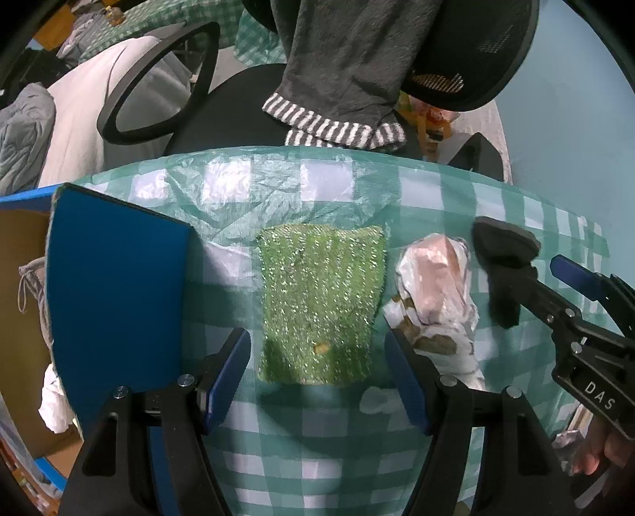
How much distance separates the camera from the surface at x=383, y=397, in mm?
approx. 154 mm
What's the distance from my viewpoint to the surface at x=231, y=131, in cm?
approx. 36.7 cm
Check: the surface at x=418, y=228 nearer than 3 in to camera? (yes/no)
no
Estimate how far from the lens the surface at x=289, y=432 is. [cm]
approx. 15.7 cm
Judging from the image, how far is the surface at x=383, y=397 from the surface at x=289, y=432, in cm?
approx. 7.8 cm
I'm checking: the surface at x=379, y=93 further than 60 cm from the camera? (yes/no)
no
